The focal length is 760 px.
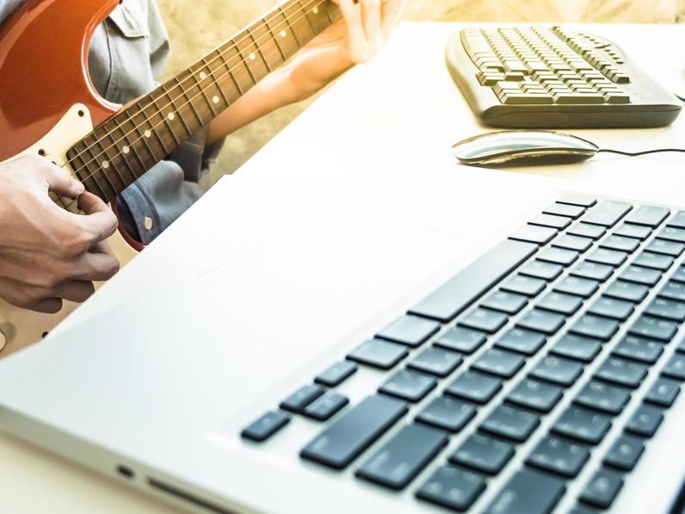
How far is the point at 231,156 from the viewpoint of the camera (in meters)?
1.75

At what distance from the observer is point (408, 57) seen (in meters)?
1.04

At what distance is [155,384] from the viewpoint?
12.2 inches

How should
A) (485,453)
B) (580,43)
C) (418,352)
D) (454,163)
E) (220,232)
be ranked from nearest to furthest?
(485,453), (418,352), (220,232), (454,163), (580,43)

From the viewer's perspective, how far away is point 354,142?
70cm

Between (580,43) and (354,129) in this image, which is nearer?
(354,129)

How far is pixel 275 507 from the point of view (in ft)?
0.80

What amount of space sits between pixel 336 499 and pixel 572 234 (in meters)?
0.27

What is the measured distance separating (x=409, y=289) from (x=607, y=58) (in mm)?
569

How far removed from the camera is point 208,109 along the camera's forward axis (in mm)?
908

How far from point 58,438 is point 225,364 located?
71 mm

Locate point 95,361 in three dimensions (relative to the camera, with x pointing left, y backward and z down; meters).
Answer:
(0.11, -0.32, 0.04)

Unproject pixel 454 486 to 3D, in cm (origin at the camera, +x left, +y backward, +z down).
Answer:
(-4, -25, 7)

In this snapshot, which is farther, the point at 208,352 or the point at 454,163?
the point at 454,163

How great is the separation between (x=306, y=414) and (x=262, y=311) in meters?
0.10

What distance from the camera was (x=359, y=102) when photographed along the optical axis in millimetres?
833

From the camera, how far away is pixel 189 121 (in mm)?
894

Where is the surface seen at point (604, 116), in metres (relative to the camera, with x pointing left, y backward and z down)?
(-0.25, -0.72, -0.13)

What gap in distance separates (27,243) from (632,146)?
549 mm

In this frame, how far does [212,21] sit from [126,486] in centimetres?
143

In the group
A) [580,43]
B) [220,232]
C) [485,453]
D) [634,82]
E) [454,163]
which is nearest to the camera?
[485,453]

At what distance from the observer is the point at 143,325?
36 centimetres

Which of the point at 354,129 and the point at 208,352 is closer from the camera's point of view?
the point at 208,352
